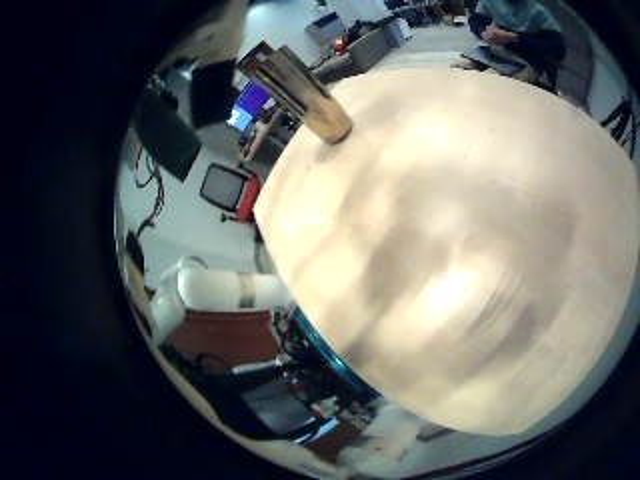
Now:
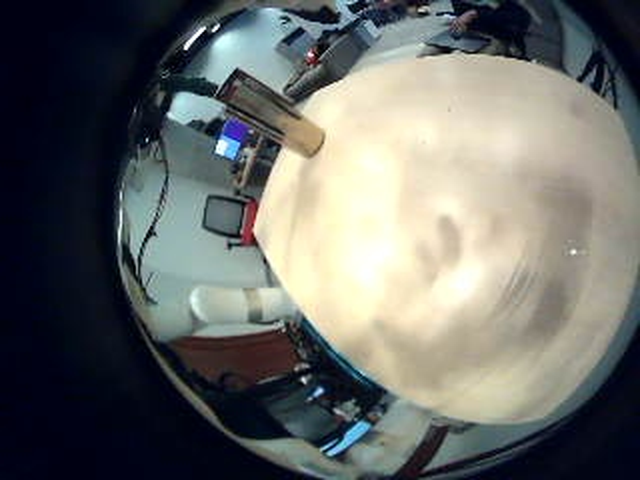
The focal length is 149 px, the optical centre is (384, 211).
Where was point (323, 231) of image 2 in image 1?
[336, 225]
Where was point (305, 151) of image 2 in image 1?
[328, 136]
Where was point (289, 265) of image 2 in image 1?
[290, 254]
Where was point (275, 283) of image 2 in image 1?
[263, 264]
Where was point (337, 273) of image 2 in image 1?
[347, 273]
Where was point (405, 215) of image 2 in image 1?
[433, 225]
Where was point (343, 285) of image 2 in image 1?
[353, 286]
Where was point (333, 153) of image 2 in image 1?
[358, 145]
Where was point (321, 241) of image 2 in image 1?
[333, 236]
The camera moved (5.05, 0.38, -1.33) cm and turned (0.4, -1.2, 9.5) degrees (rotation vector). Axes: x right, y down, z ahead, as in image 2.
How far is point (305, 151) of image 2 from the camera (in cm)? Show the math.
In image 1: (328, 136)
Lens distortion: too large to triangulate
Estimated depth ≈ 37.7 cm
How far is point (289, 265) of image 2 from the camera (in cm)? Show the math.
In image 1: (290, 254)
Lens distortion: too large to triangulate
Estimated depth ≈ 35.9 cm
